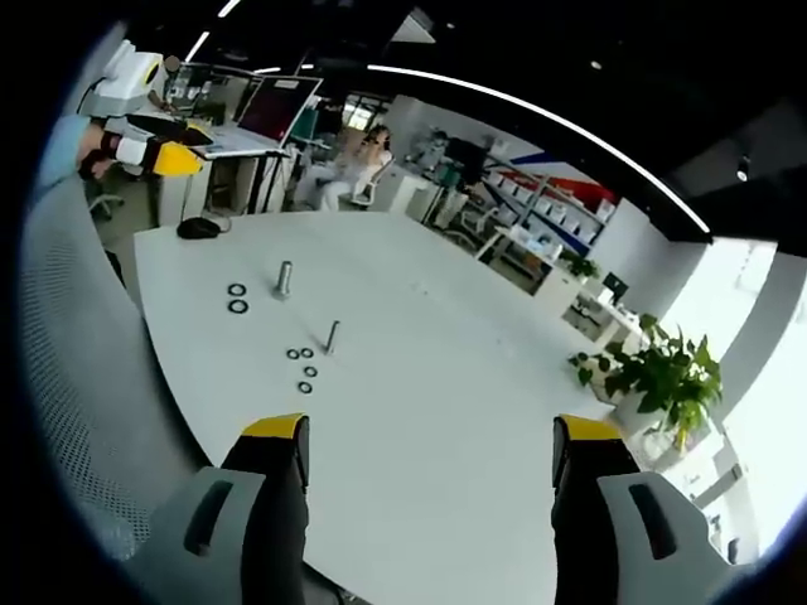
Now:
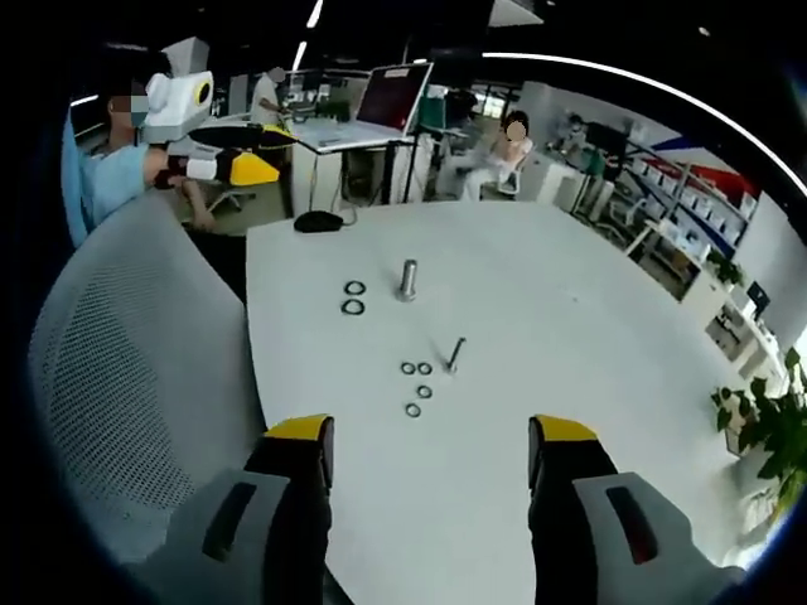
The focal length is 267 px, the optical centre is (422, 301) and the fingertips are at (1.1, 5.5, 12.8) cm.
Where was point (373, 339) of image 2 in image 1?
[259, 333]
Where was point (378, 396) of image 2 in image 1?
[271, 381]
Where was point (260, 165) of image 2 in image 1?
[187, 156]
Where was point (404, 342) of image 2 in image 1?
[285, 334]
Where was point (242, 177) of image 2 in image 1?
[170, 165]
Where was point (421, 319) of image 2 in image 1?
[298, 313]
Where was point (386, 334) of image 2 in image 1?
[268, 329]
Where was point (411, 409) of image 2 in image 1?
[303, 386]
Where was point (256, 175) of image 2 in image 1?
[181, 166]
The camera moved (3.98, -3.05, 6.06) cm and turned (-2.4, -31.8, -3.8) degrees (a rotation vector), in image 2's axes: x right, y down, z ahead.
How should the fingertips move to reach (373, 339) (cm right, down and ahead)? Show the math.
Same point in image 1: (259, 333)
Lens distortion: too large to triangulate
Depth by eye ≈ 35.0 cm
Right of the camera = (x - centre x) · depth / focal length = (373 - 422) · 35.0 / 267 = -6.4 cm
Down from the camera = (y - centre y) · depth / focal length = (339 - 301) · 35.0 / 267 = 5.0 cm
Offset = (right, down, depth) - fingertips = (-6.4, 5.0, 35.0) - (1.1, 5.5, 12.8) = (-7.5, -0.5, 22.2) cm
Would closing now pinch that exact spot? no
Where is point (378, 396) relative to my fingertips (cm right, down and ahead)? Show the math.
Same point in image 1: (271, 381)
Lens distortion: too large to triangulate
Depth by eye ≈ 29.0 cm
Right of the camera ≈ -5.0 cm
Down from the camera ≈ 10.9 cm
Offset = (right, down, depth) - fingertips = (-5.0, 10.9, 29.0) - (1.1, 5.5, 12.8) = (-6.1, 5.4, 16.2) cm
Would closing now pinch that exact spot? no
